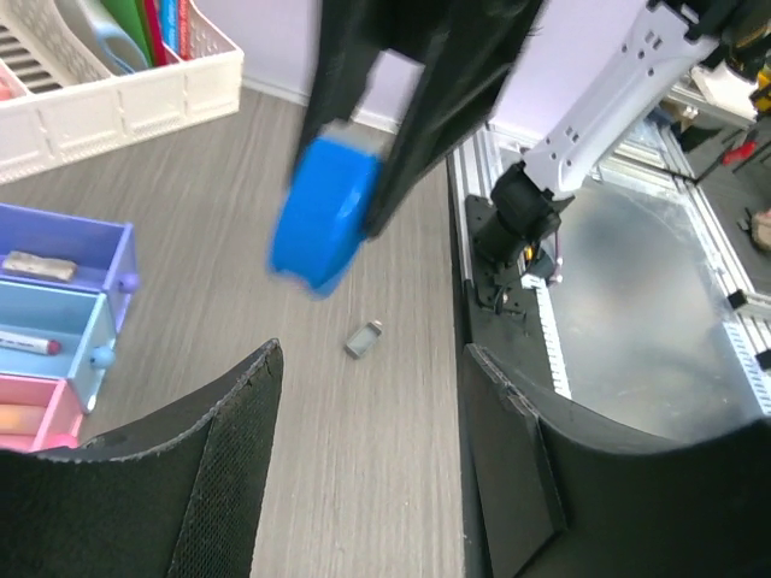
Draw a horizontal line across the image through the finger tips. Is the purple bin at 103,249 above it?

yes

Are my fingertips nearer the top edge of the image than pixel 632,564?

yes

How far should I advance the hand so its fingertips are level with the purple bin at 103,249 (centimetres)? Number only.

23.2

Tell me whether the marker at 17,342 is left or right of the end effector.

left

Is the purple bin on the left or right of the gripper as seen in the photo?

left

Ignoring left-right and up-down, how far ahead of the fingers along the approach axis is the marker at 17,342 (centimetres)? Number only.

13.8

